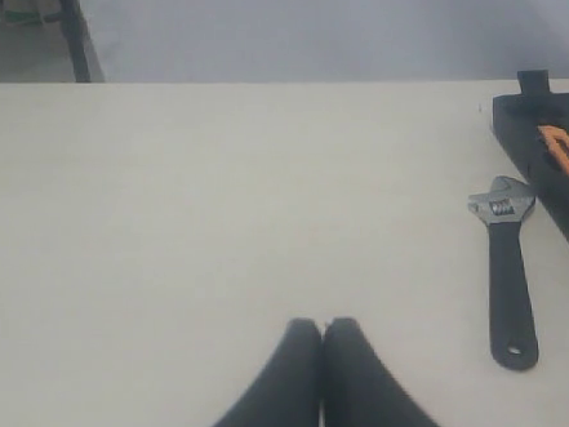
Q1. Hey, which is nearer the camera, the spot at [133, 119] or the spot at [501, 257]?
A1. the spot at [501, 257]

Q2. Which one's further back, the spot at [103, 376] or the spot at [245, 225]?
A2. the spot at [245, 225]

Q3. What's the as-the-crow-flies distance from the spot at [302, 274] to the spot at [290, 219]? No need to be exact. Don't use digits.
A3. five centimetres

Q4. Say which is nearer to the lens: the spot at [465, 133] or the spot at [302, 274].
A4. the spot at [302, 274]

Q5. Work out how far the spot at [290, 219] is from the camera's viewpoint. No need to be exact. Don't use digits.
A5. forty-four centimetres

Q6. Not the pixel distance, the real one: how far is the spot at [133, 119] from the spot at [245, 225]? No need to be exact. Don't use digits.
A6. nineteen centimetres

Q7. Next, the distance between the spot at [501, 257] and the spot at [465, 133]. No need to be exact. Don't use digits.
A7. sixteen centimetres

